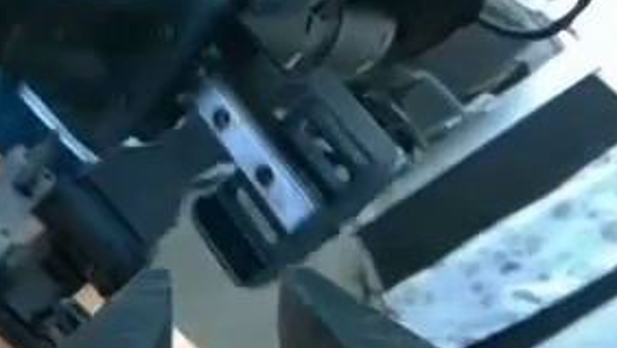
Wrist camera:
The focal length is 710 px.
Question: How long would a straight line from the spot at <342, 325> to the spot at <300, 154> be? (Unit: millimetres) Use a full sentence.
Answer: Measured point to point, the spot at <342, 325> and the spot at <300, 154> are 105 millimetres apart.

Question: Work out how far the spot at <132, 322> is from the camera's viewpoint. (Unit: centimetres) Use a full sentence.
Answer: The z-distance from the camera to the spot at <132, 322> is 8.1 centimetres.

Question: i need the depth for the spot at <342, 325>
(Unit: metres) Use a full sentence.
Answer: From where the picture was taken, the spot at <342, 325> is about 0.085 metres away.

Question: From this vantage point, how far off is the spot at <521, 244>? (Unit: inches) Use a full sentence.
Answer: The estimated depth of the spot at <521, 244> from the camera is 146.4 inches.

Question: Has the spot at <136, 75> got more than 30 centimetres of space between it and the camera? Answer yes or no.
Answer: No

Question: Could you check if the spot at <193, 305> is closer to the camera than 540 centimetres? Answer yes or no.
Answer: Yes

